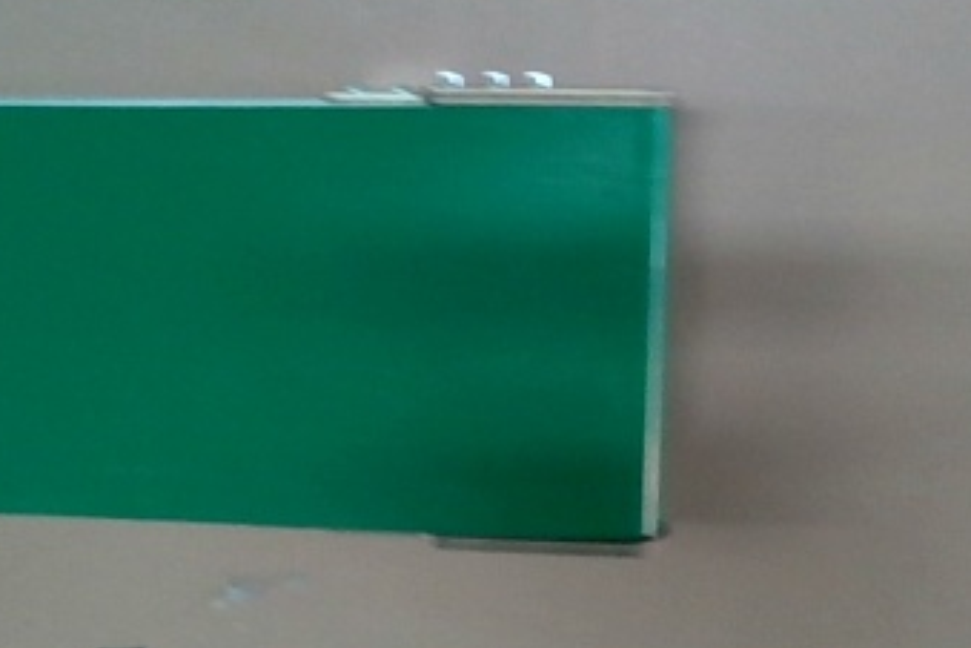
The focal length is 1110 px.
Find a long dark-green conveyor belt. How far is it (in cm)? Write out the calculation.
Position in the image: (153, 311)
Opposite edges: (156, 104), (156, 517)
Span in the image = 517 - 104 = 413 px
Real span ≈ 14.6 cm
Distance = focal length × real span / span in the image = 1110 × 14.6 / 413 = 39.2 cm
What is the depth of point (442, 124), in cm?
36.0
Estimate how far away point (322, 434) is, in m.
0.386
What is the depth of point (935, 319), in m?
0.432
